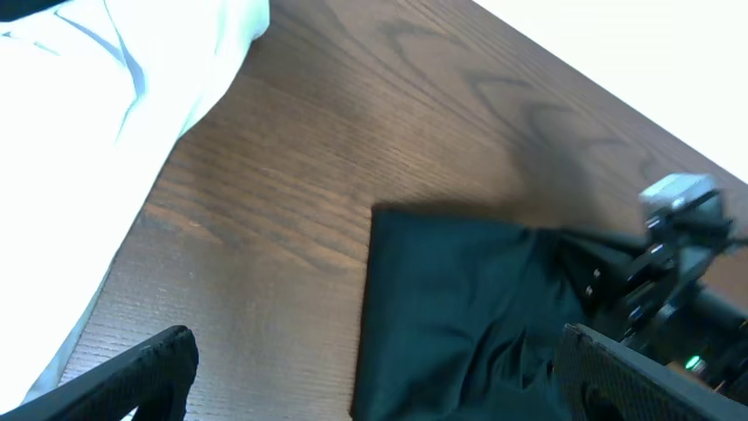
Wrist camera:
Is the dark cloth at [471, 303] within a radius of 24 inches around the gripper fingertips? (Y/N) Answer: Y
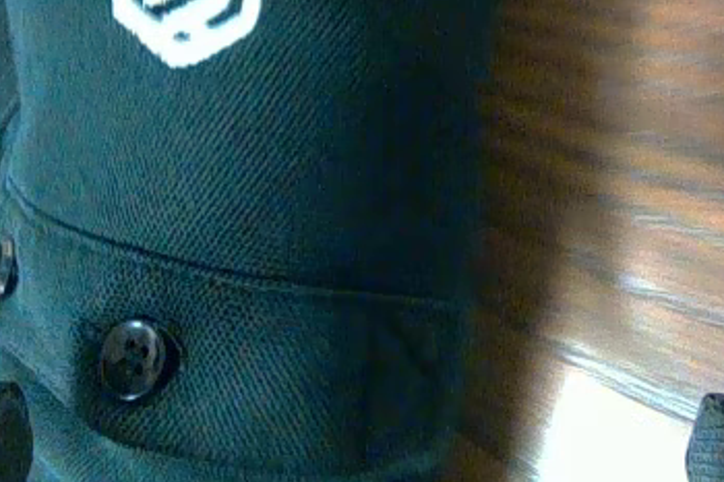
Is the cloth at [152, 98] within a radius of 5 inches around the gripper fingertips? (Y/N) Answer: Y
